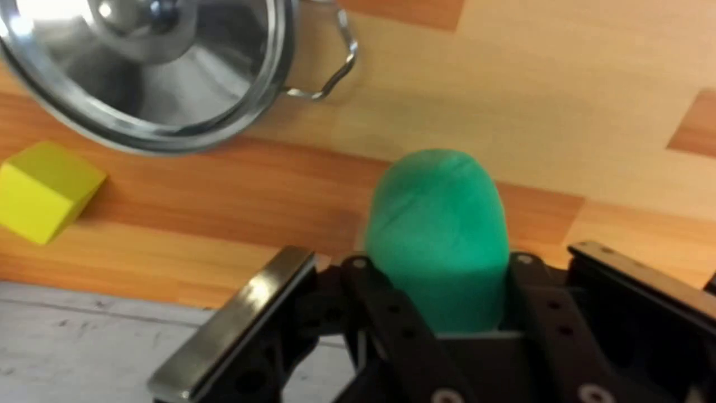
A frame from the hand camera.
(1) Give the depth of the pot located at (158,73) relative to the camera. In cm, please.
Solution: 15.6 centimetres
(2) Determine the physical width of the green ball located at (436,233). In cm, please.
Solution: 4.3 centimetres
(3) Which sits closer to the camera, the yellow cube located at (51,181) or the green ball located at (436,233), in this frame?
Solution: the green ball
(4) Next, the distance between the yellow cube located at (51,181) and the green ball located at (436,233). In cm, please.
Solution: 16.0 centimetres
